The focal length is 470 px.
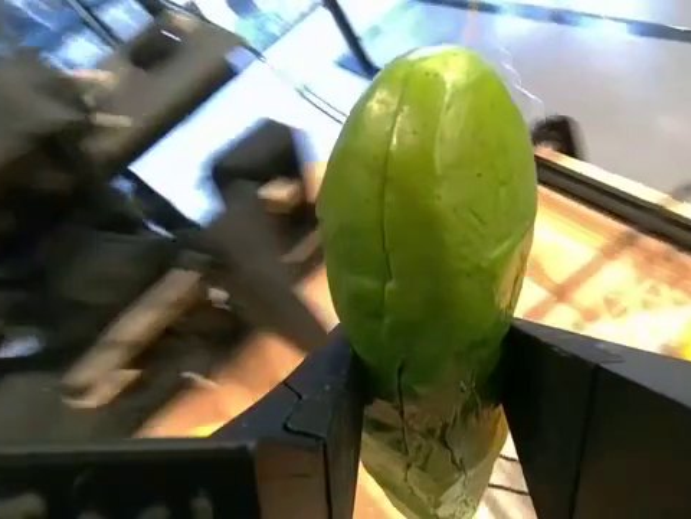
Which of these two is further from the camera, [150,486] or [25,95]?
[25,95]

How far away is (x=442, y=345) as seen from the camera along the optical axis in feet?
0.265

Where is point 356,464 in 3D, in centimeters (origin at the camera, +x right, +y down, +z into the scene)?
(0.2, 3.9, 8.9)

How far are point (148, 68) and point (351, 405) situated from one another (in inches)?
38.04

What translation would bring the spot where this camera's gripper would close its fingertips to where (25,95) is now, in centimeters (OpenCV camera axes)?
(-11.4, -6.7, 3.7)

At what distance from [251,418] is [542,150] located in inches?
19.58

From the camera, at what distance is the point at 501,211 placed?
7.5 centimetres

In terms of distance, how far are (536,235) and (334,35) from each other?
3.038m

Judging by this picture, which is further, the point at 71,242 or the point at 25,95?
the point at 71,242

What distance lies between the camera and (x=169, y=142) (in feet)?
2.640

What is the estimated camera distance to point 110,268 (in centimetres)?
17.0

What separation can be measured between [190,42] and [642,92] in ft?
5.236

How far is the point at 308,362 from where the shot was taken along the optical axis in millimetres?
83

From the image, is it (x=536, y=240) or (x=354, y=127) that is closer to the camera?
(x=354, y=127)

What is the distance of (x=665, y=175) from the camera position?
139.5 cm

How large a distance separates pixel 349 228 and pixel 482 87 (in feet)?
0.101

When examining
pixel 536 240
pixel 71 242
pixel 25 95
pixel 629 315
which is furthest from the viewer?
pixel 536 240

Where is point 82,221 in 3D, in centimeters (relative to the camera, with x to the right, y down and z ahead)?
(-9.4, -1.4, 17.5)

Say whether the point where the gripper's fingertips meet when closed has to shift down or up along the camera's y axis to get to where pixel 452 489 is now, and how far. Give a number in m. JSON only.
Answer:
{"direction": "down", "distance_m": 0.031}

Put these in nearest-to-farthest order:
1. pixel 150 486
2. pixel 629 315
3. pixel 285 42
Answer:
pixel 150 486 → pixel 629 315 → pixel 285 42

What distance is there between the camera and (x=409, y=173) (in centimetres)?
7.0

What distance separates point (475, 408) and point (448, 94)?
59 millimetres

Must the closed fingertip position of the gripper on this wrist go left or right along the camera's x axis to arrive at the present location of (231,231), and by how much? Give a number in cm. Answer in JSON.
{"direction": "left", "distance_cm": 6.5}

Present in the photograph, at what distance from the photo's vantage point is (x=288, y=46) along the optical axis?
3.250 meters

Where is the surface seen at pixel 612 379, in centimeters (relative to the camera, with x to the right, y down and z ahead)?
(3.6, 1.6, 6.0)

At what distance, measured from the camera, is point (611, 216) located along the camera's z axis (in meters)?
0.415

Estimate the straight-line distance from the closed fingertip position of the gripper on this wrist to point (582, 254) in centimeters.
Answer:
36.1
